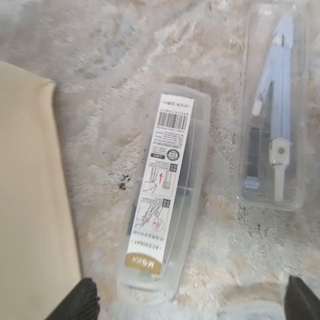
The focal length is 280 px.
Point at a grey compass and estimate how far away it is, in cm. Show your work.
Location: (277, 108)
Edges: (271, 208), (274, 3)
Span in the image = √((274 - 271)² + (208 - 3)²) = 205 px
Actual span ≈ 14.8 cm
Distance = focal length · actual span / span in the image = 280 · 14.8 / 205 = 20.2 cm
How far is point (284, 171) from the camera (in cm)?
19.4
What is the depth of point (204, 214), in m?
0.20
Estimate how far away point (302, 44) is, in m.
0.21
